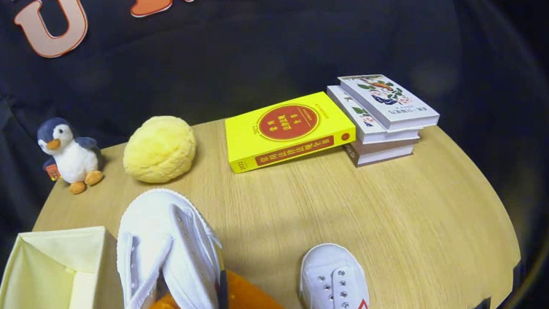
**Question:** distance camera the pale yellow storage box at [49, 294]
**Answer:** 175 millimetres

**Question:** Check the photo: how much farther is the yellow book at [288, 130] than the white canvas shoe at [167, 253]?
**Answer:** 380 millimetres

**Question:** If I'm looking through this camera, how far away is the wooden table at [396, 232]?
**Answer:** 339 millimetres

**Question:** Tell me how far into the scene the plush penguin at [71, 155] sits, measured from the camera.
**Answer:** 417 millimetres

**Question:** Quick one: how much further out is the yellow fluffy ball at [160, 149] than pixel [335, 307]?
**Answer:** 196 millimetres

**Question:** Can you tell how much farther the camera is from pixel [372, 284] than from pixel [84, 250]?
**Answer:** 76 millimetres

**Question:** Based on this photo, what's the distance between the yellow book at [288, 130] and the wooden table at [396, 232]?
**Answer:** 297 millimetres

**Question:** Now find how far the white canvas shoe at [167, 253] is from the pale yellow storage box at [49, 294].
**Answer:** 338 millimetres

